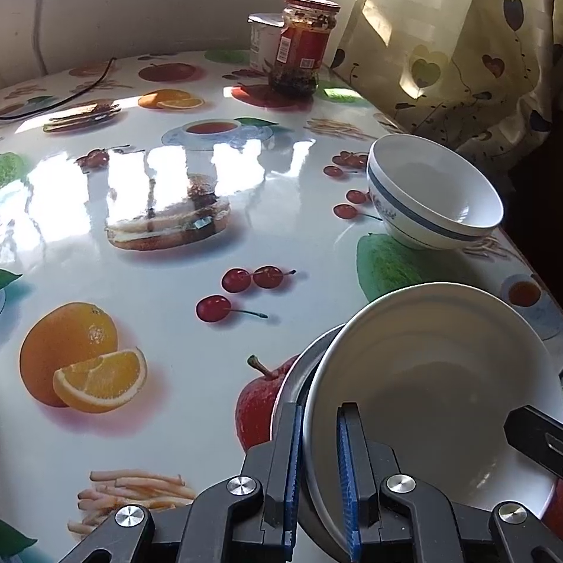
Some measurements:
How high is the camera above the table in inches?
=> 7.0 inches
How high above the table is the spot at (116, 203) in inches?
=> 0.0 inches
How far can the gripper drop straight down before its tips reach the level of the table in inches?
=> 2.1 inches
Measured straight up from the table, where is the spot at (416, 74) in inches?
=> 1.8 inches
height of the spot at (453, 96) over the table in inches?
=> 1.2 inches
